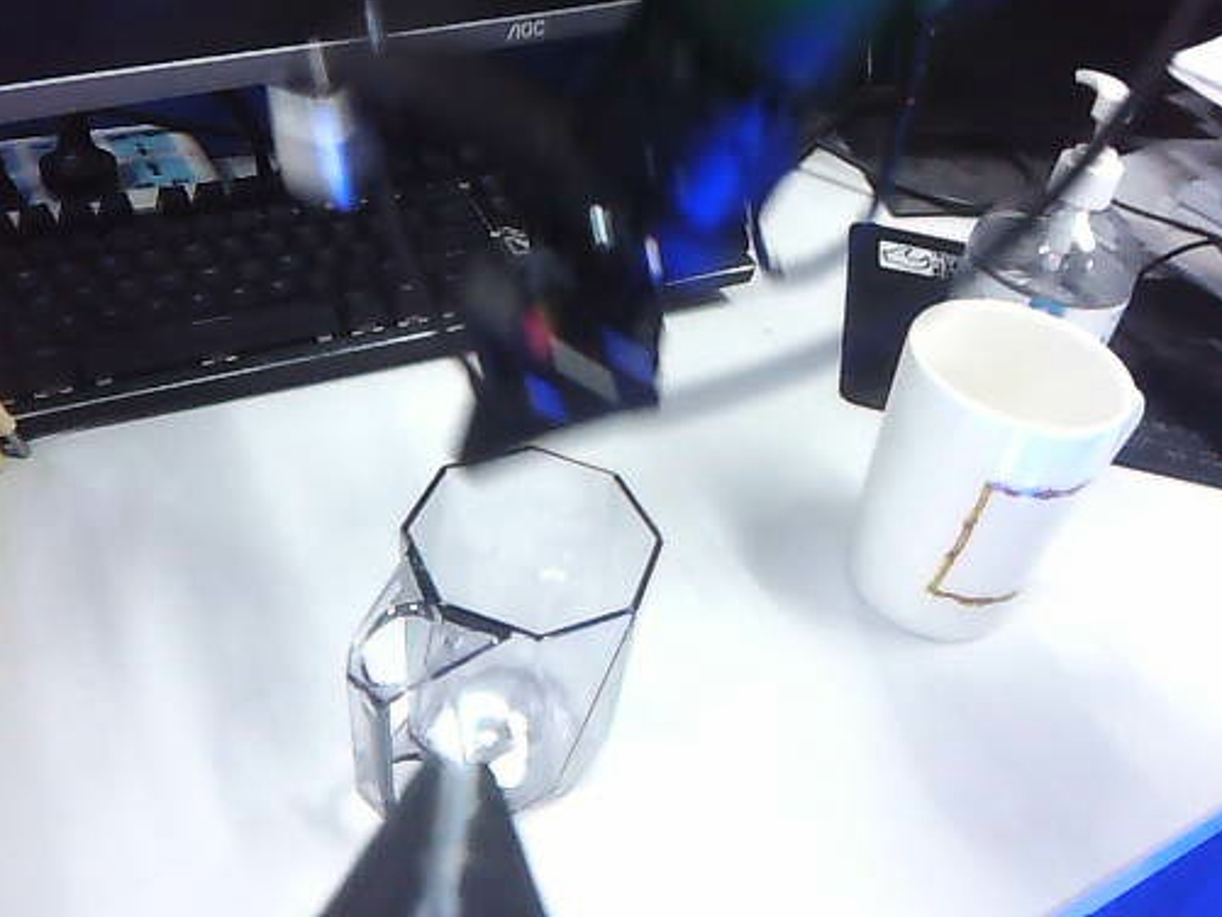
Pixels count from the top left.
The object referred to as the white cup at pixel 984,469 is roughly 140 mm long.
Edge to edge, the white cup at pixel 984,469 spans 76 mm.
